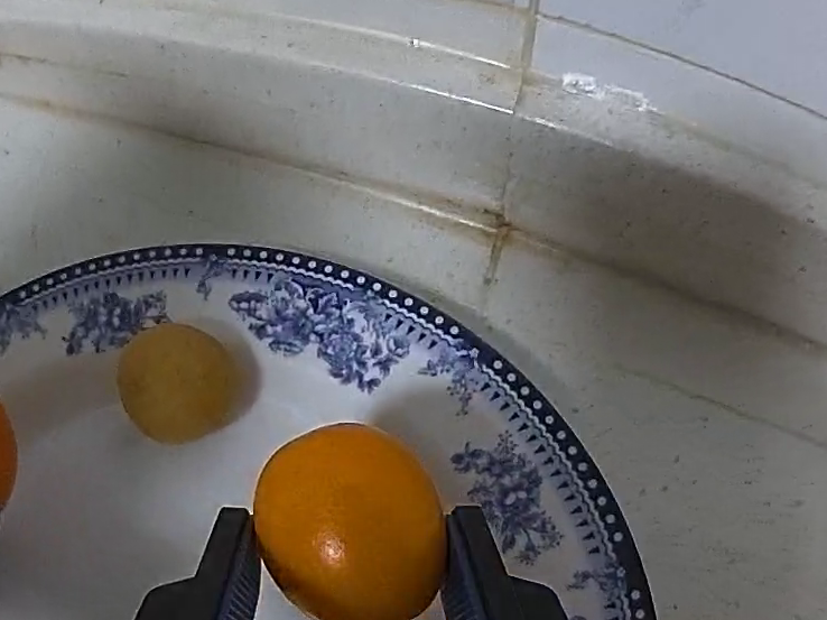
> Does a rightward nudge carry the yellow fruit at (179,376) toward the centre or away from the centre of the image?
Toward the centre.
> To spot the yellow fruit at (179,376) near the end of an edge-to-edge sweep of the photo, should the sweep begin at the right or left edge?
Right.
